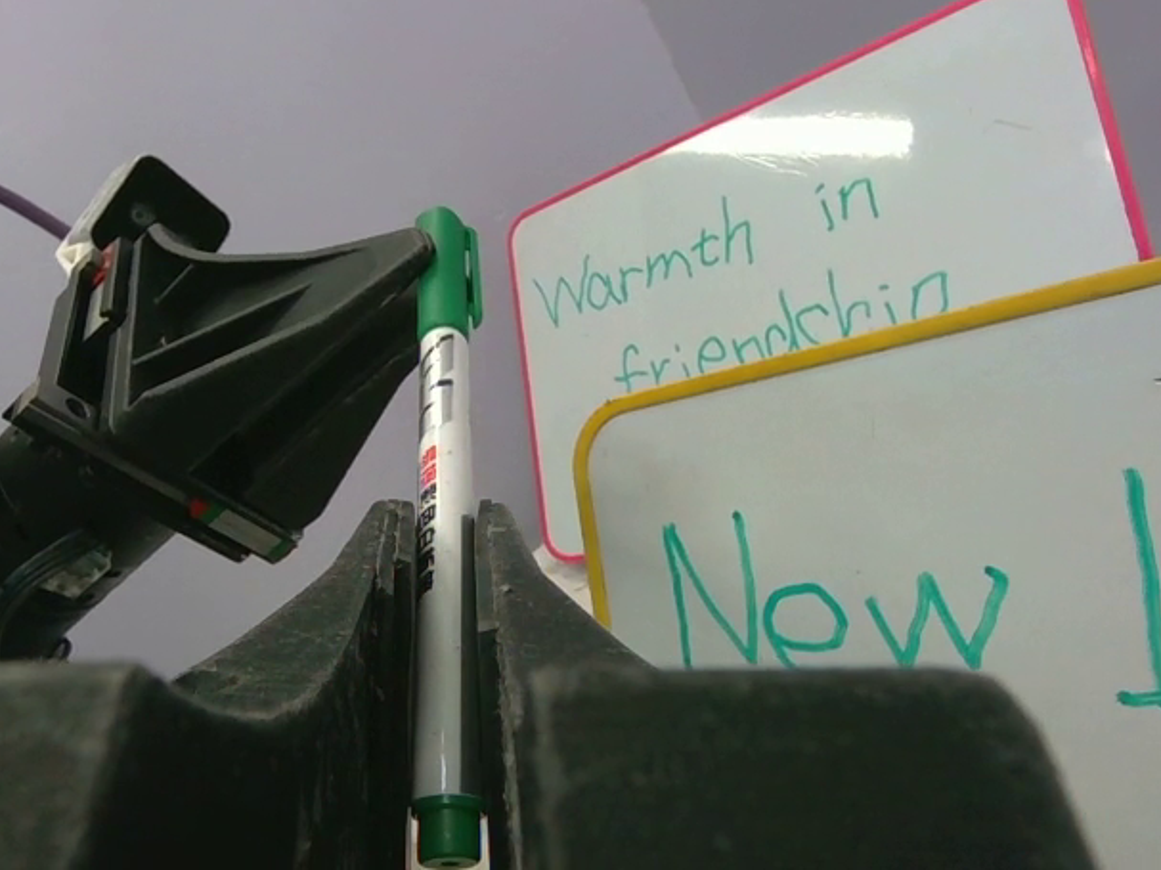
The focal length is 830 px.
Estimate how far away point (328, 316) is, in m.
0.187
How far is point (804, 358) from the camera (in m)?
0.247
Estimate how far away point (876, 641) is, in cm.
23.1
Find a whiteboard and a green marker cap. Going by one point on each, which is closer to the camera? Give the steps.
Whiteboard: pixel (911, 190), depth ≈ 50.1 cm
Green marker cap: pixel (448, 285), depth ≈ 18.2 cm
Depths: 18.2 < 50.1
Answer: green marker cap
